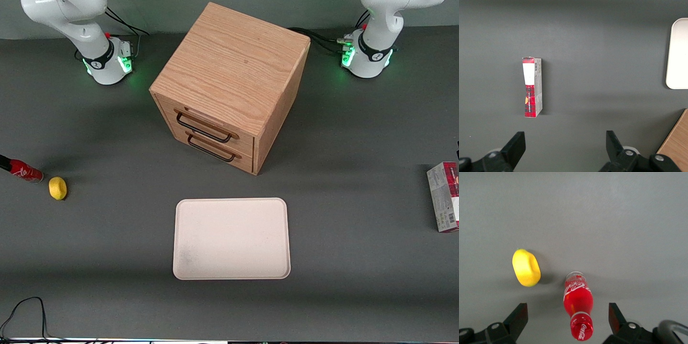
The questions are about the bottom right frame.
Right now, the bottle near (578,301) is 48 millimetres from the gripper tips.
